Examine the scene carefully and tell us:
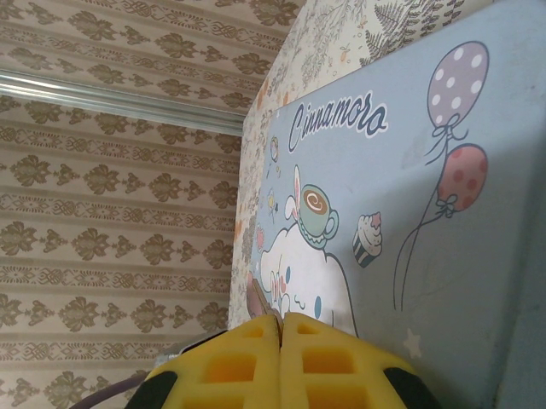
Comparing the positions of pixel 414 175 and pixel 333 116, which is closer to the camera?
pixel 414 175

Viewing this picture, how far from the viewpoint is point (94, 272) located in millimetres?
691

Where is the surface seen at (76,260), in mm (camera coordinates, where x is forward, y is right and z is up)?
(685, -413, -116)

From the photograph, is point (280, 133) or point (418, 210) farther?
point (280, 133)

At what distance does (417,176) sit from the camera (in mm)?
76

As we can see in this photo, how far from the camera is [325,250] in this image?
112 mm

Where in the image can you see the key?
(264, 304)

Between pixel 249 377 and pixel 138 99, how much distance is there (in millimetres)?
797

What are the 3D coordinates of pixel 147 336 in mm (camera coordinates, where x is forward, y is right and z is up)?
(697, -271, -278)

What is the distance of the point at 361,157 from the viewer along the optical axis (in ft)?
0.323

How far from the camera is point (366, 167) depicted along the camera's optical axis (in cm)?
9.5

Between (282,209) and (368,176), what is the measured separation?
0.209 ft

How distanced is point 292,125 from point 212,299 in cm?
66.2

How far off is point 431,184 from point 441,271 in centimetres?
1.9

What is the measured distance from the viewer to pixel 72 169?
0.715 metres

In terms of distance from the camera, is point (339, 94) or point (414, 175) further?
point (339, 94)

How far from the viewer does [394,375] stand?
0.061 metres

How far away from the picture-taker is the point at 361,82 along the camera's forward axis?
10.6cm
